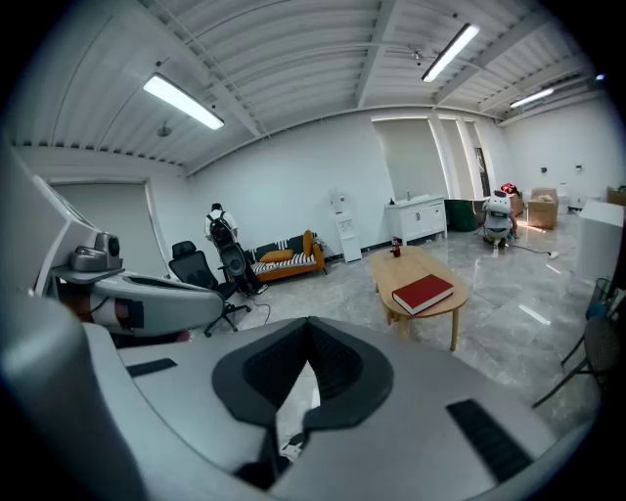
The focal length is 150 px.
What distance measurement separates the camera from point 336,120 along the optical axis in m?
2.320

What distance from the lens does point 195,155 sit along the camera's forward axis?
2.402 meters

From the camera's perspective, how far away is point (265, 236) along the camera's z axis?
2.918 meters

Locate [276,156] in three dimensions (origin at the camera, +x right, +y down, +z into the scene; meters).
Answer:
(-0.639, -1.726, 2.562)

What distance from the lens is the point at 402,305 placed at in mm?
634

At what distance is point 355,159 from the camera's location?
2474mm

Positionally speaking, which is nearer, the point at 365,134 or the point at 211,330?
the point at 211,330

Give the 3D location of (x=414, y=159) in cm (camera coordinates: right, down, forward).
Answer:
(215.6, -180.3, 244.4)

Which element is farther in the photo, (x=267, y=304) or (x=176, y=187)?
(x=176, y=187)

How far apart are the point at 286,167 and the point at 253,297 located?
2.379m

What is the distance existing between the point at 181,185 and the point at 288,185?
2385mm

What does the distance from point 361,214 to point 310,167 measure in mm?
1291

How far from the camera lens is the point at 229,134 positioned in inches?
89.68

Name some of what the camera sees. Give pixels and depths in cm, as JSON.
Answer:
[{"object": "table", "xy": [416, 271], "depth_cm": 89.1}]

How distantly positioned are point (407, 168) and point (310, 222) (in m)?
2.278

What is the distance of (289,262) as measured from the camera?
92.80 inches

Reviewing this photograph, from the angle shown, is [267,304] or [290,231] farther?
[290,231]

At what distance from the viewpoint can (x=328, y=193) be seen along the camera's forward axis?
2.650 m
